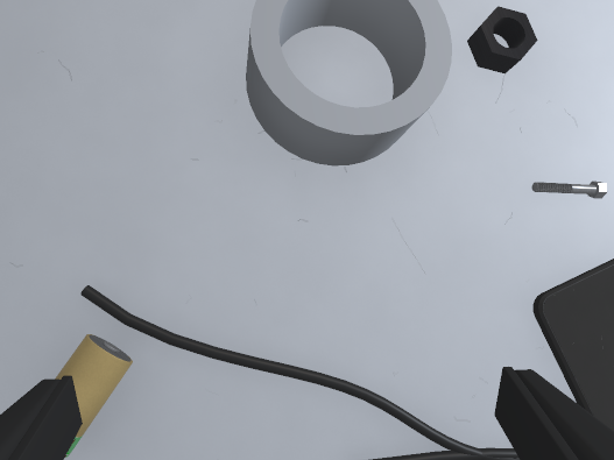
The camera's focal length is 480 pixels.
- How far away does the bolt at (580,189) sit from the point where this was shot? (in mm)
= 295
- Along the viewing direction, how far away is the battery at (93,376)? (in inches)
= 8.4
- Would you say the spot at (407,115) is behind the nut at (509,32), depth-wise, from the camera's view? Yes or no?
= no
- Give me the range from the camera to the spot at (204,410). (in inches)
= 9.6
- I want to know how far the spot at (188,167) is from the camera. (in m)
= 0.264
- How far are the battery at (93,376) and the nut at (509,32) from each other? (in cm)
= 31.1
